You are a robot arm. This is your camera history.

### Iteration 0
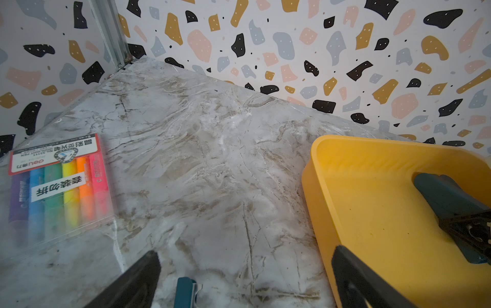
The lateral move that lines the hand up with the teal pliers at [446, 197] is 33.6 cm to the right.

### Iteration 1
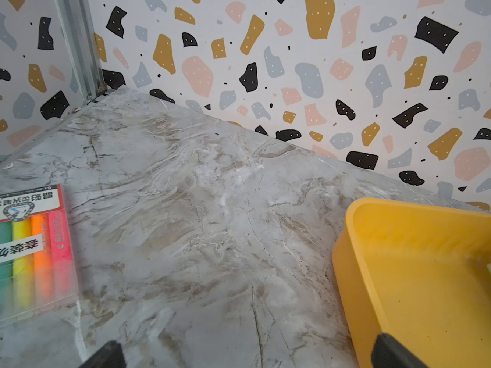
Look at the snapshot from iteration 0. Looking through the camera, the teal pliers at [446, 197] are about 28.3 cm away.

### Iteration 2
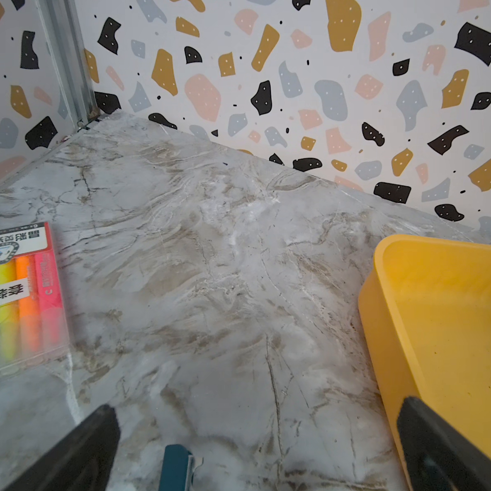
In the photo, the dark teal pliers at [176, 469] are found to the left of the gripper.

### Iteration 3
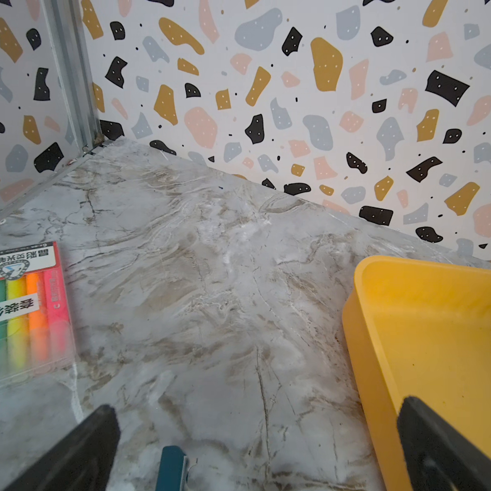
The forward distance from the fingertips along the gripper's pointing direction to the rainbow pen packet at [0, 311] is 13.1 cm.

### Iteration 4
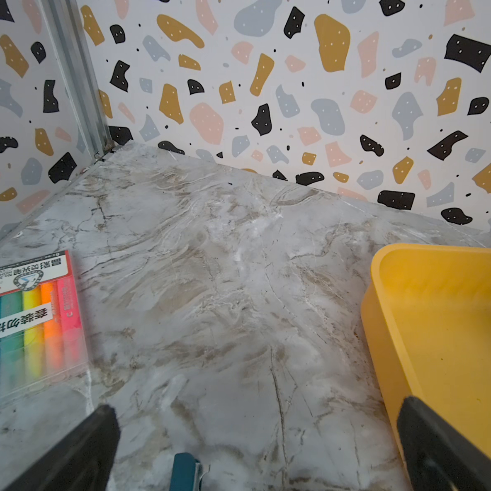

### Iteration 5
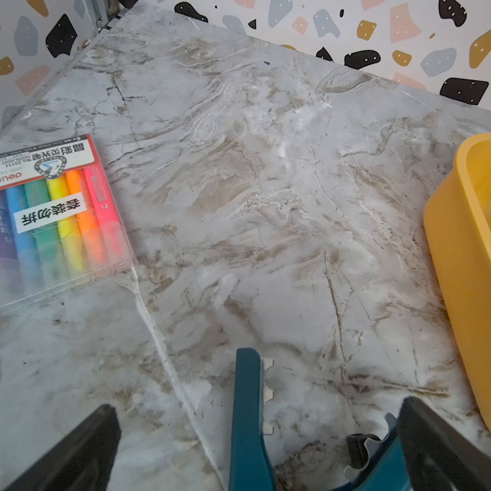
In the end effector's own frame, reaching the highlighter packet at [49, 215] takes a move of 15.8 cm to the left, 1.8 cm up and 14.6 cm forward.
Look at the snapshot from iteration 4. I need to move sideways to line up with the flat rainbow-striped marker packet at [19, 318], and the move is 20.6 cm to the left.
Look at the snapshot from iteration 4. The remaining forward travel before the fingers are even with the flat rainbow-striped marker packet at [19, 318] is 13.5 cm.
